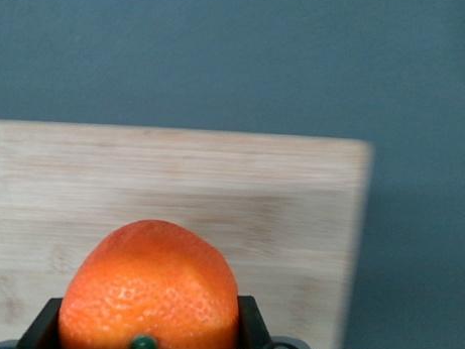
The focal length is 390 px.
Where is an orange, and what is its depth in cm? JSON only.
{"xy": [148, 315], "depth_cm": 12.1}
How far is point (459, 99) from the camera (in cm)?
23.4
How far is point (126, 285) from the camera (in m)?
0.125
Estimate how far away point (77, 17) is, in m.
0.224
